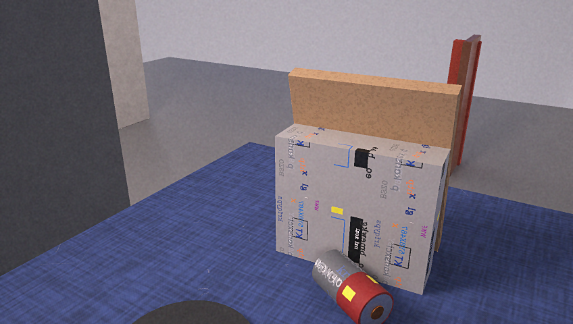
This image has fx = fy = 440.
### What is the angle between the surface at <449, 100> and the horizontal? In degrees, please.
Approx. 75 deg

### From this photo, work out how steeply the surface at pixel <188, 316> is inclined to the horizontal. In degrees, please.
Approx. 0 deg

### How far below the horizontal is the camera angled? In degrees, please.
Approx. 24 deg

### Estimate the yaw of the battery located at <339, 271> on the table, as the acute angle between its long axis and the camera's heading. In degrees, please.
Approx. 30 deg

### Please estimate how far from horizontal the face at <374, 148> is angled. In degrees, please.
Approx. 0 deg

